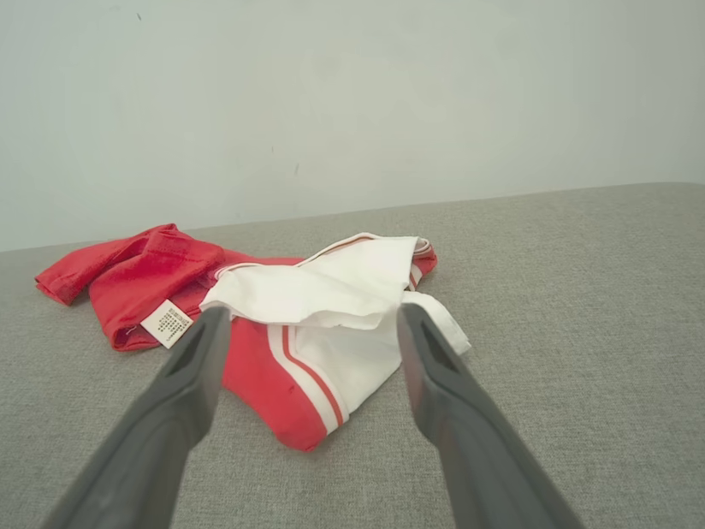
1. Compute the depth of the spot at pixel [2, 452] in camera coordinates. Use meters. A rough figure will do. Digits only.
0.23
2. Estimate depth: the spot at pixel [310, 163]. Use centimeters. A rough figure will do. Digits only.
68
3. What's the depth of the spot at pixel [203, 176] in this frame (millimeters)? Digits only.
703
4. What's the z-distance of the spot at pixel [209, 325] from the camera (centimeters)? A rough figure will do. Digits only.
10
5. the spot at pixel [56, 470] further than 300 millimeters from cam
no
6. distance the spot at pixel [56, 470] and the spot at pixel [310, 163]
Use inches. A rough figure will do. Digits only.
22
